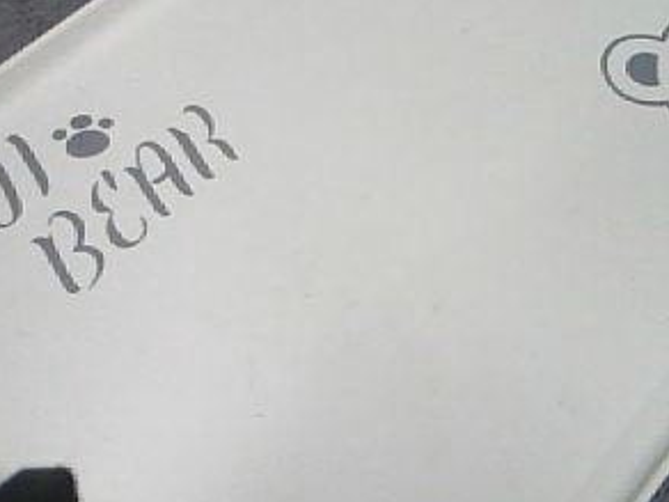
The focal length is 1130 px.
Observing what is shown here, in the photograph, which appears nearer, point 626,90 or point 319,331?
point 319,331

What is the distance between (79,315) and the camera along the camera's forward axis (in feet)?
1.212

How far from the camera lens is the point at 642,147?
405 millimetres

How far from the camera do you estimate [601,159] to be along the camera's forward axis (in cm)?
40.3

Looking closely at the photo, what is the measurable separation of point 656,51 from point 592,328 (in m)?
0.128

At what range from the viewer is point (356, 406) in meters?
0.351

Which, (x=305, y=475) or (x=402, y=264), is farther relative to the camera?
(x=402, y=264)

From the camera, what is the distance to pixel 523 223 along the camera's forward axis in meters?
0.388

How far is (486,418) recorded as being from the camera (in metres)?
0.348

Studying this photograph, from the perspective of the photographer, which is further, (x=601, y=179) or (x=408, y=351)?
(x=601, y=179)

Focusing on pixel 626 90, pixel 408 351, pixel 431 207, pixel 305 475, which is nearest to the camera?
pixel 305 475

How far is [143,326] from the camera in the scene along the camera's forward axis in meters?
0.367

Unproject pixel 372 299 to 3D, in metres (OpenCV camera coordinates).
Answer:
(0.012, 0.016, 0.372)

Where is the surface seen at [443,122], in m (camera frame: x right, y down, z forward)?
(0.040, -0.047, 0.411)

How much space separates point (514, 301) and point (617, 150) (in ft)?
0.250

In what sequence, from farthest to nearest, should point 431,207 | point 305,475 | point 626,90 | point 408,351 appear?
point 626,90 → point 431,207 → point 408,351 → point 305,475

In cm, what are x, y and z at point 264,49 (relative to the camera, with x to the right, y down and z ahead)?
(-2.6, -7.6, 43.0)

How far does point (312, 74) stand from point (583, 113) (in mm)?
101

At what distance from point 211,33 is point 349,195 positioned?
91 millimetres

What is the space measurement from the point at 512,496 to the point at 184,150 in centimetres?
16.7

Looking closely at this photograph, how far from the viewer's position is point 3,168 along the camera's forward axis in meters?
0.399

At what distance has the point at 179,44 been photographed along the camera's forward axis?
0.430 meters

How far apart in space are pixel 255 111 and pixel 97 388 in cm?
11.9
